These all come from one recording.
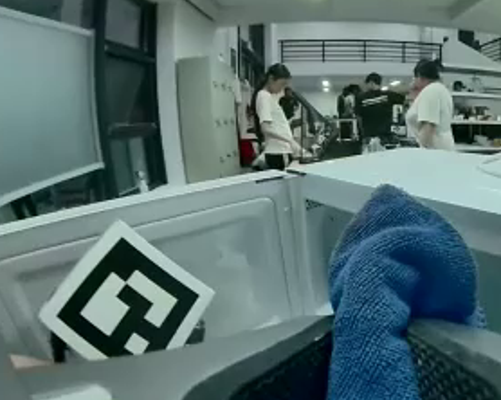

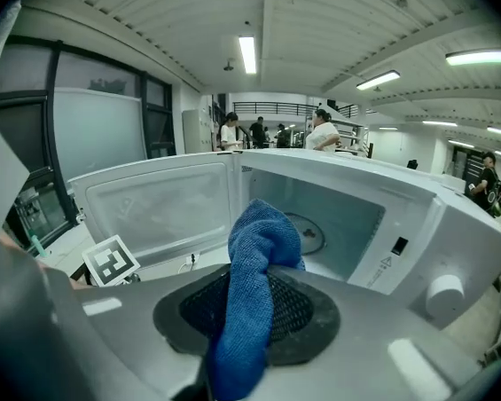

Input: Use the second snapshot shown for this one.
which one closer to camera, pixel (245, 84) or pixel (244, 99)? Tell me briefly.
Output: Closer: pixel (245, 84)
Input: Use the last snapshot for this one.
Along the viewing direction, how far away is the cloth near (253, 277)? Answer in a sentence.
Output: It's roughly 8 cm from the lens.
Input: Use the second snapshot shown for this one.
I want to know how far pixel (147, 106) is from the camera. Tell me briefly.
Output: About 174 cm from the camera.
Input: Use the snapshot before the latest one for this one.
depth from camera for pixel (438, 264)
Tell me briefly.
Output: Roughly 8 cm.
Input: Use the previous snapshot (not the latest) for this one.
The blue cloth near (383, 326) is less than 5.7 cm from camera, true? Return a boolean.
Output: false
